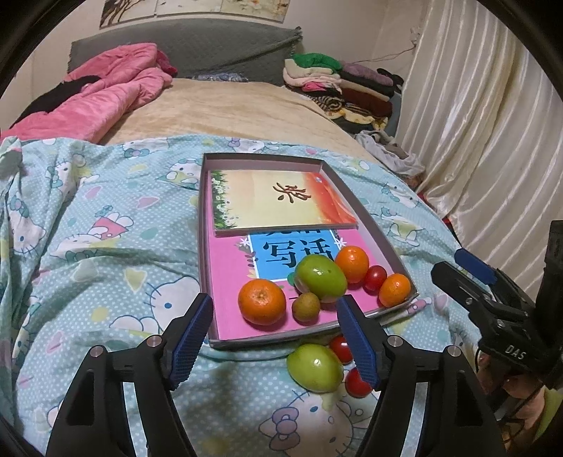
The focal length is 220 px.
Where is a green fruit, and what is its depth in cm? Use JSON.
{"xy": [321, 279], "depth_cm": 18.9}
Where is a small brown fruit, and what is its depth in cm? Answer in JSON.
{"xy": [306, 307], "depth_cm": 18.1}
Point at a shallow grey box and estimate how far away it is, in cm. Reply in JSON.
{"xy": [383, 242], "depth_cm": 26.6}
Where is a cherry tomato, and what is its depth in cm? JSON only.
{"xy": [374, 278], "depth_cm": 22.1}
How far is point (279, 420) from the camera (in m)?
0.130
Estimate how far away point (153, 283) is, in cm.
18.6
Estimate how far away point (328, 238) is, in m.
0.283
